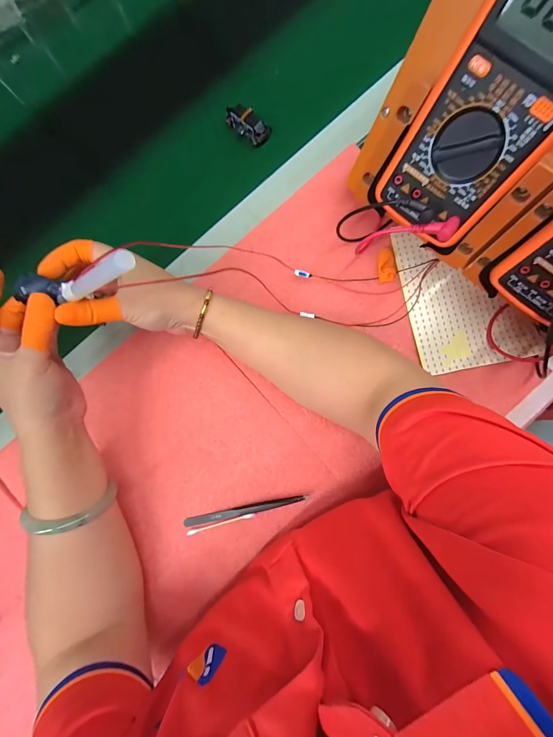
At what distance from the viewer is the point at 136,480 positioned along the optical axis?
1.043 ft

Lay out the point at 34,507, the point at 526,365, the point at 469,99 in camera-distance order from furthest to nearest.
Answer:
the point at 526,365, the point at 34,507, the point at 469,99

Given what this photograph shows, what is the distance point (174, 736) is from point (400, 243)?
435mm

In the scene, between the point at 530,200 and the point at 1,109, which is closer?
the point at 530,200

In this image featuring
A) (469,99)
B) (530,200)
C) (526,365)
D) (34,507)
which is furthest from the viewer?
(526,365)

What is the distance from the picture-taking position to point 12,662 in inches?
12.03

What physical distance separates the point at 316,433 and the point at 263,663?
0.18 metres

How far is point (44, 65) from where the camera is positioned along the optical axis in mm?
417

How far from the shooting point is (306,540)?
0.25 m

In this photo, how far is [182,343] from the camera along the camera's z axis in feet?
1.09

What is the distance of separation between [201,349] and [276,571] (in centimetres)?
22.2

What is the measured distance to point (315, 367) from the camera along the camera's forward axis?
268mm

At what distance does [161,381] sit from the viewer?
329 millimetres

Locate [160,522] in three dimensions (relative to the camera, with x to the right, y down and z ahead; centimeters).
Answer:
(-12.2, 16.3, 31.7)

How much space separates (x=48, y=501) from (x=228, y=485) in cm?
15.5

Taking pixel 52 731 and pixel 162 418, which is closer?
pixel 52 731

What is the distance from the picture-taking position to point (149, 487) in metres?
0.32

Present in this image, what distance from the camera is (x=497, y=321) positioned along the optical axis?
1.059 ft

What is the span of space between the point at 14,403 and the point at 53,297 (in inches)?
3.32

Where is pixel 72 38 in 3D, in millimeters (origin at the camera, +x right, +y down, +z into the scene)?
(-285, -461, 418)

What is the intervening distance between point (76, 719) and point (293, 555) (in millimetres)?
176

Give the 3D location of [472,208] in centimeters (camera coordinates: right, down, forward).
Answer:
(15.4, -12.5, 23.5)

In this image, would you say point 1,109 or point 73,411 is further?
point 1,109
